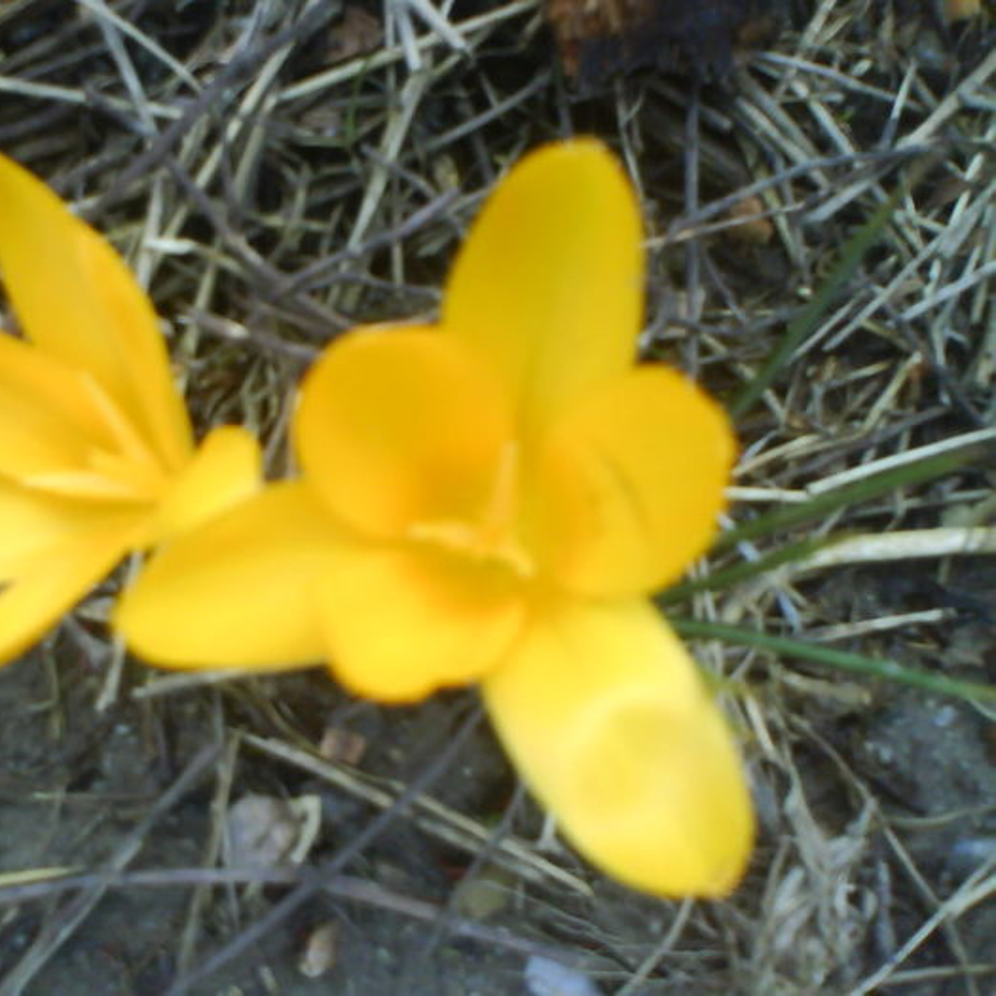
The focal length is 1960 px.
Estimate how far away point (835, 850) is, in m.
0.173
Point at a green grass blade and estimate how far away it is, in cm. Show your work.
Location: (854, 494)
Edge pixels: (714, 547), (991, 446)
Size in pixels = sqrt((991 - 714)^2 + (547 - 446)^2) = 295 px
Physical size ≈ 2.3 cm
Depth = focal length * physical size / size in pixels = 1960 * 2.3 / 295 = 15.3 cm
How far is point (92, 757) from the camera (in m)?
0.174
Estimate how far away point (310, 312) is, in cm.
17.2
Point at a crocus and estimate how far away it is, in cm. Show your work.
Location: (501, 534)
Edge pixels: (479, 215), (604, 869)
Size in pixels = sqrt((604 - 479)^2 + (869 - 215)^2) = 666 px
Physical size ≈ 4.9 cm
Depth = focal length * physical size / size in pixels = 1960 * 4.9 / 666 = 14.4 cm
